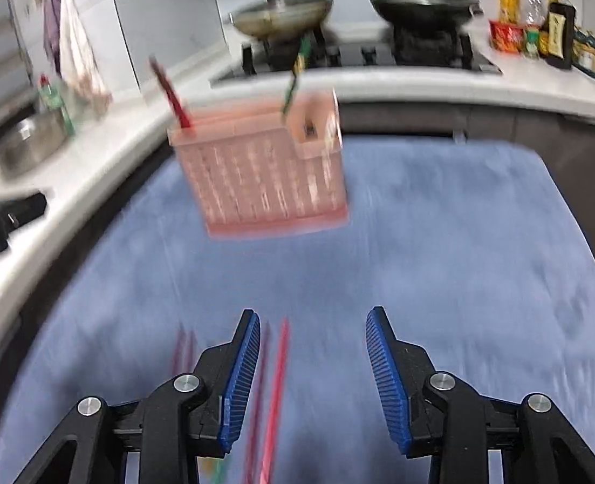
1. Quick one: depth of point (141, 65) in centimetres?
75.1
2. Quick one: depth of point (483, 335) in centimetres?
26.4
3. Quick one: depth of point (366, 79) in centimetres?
64.9
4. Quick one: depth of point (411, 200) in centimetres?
41.6
